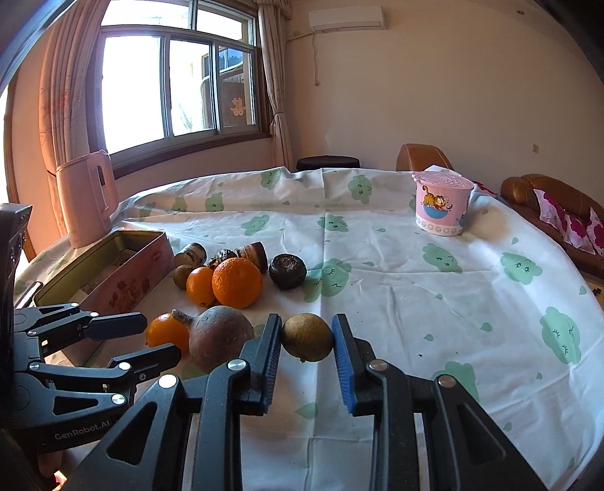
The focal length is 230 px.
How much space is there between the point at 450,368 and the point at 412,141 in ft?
7.941

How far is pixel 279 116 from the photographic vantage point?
2.057 meters

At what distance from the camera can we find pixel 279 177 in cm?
43.5

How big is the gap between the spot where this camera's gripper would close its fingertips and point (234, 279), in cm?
8.9

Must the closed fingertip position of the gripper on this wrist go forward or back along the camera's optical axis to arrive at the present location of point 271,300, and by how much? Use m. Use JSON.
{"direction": "forward", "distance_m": 0.085}

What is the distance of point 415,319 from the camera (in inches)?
7.10

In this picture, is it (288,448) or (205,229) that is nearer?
(288,448)

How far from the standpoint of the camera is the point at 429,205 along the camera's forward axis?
0.302 m

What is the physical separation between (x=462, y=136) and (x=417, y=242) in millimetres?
2317

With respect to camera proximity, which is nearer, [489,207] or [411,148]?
[489,207]

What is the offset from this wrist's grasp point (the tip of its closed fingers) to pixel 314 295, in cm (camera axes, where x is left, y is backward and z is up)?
(-0.9, -8.6, 0.3)

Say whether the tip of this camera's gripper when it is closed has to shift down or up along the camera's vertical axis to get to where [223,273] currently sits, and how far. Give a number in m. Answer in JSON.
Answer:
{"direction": "up", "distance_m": 0.025}

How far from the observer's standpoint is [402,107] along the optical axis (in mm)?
1799

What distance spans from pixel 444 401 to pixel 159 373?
0.489 feet

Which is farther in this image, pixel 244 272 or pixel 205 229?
pixel 205 229

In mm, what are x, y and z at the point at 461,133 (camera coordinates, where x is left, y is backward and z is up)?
(-1563, -1662, 1249)

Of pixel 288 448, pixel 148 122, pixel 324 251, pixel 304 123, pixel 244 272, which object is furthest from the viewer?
pixel 304 123

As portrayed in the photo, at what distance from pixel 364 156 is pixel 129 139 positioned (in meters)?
2.155

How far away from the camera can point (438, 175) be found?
0.316 meters

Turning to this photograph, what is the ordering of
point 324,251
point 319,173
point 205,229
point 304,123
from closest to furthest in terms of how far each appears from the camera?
point 324,251, point 205,229, point 319,173, point 304,123

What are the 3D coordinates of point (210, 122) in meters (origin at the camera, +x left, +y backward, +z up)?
(0.787, -1.606, 1.156)

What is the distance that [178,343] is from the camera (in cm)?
15.0

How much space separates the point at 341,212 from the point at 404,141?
2158 mm

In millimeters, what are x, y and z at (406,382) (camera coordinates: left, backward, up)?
(-35, -65, -42)

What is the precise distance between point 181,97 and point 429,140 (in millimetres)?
2261

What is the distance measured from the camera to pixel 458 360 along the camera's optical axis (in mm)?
137

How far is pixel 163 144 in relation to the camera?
120.9 cm
